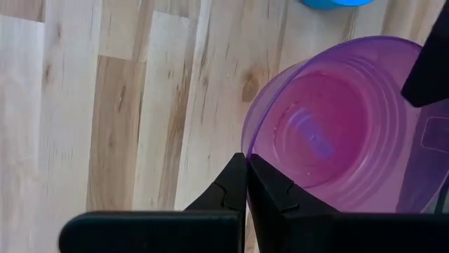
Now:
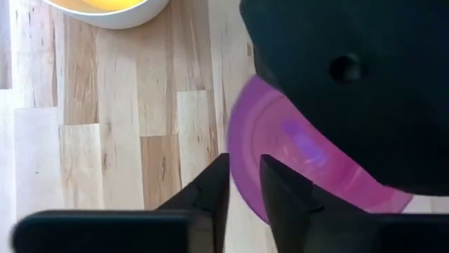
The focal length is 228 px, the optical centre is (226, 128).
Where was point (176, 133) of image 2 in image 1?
[144, 61]
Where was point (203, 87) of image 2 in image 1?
[187, 14]
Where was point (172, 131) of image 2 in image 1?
[139, 57]
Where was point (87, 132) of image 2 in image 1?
[26, 30]
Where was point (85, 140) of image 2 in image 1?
[21, 40]
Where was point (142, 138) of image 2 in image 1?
[100, 56]
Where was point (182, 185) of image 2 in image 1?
[140, 122]
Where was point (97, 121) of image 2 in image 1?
[41, 19]
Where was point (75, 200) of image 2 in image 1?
[0, 113]
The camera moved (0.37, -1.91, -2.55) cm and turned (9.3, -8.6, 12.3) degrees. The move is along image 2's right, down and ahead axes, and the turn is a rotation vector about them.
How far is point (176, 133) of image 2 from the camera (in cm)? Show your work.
In image 1: (144, 61)
Lens distortion: small
Without the rotation = (144, 61) rotated by (-9.3, 8.6, -12.3) degrees = (175, 115)
Disparity in y = 115 - 133 = -18 px
Pixels from centre = 115 - 128 = -13 px
Depth = (focal length · move down - pixels from centre · move ahead) / disparity = (228 · (-1.91) - (-13) · (-2.55)) / (-18) = (-435.48 - 33.15) / (-18) = -468.63 / (-18) = 26.0 cm
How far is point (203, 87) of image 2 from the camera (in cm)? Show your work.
In image 1: (187, 14)
Lens distortion: small
Without the rotation = (187, 14) rotated by (-9.3, 8.6, -12.3) degrees = (205, 65)
Disparity in y = 65 - 87 = -22 px
Pixels from centre = 65 - 128 = -63 px
Depth = (focal length · move down - pixels from centre · move ahead) / disparity = (228 · (-1.91) - (-63) · (-2.55)) / (-22) = (-435.48 - 160.65) / (-22) = -596.13 / (-22) = 27.1 cm
